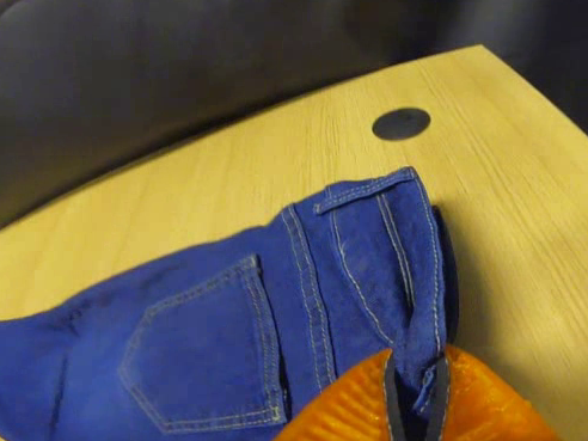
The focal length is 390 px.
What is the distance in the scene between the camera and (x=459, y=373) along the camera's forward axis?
11.1 cm

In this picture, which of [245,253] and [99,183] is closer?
[245,253]

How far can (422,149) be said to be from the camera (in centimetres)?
29.8

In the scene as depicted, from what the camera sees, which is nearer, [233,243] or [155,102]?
[233,243]

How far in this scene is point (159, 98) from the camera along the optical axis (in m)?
0.426

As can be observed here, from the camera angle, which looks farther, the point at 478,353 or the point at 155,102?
the point at 155,102

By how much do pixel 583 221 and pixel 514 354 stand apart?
107mm

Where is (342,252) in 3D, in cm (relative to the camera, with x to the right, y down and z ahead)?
(2.6, 2.0, 21.2)

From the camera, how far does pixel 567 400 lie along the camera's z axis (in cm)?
12.8

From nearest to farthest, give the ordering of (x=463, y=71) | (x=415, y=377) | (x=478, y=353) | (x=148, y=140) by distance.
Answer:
(x=415, y=377)
(x=478, y=353)
(x=463, y=71)
(x=148, y=140)

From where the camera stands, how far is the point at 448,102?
1.087 feet

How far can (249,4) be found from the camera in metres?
0.349

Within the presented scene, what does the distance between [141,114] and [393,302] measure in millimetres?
406

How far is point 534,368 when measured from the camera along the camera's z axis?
14.9cm

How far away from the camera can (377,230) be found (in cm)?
20.7

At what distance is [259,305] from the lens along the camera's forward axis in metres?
0.221

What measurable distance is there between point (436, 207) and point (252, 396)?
181 mm

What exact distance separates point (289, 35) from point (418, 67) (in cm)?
15.9

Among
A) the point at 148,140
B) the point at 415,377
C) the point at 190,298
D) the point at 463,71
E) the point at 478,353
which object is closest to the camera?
the point at 415,377

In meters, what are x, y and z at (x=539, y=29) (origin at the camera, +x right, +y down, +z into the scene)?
(0.313, -0.299, 0.380)

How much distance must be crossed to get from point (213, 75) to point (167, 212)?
0.177 m

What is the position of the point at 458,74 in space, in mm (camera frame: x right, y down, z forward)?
(170, -181, 361)

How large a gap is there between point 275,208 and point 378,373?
8.65 inches
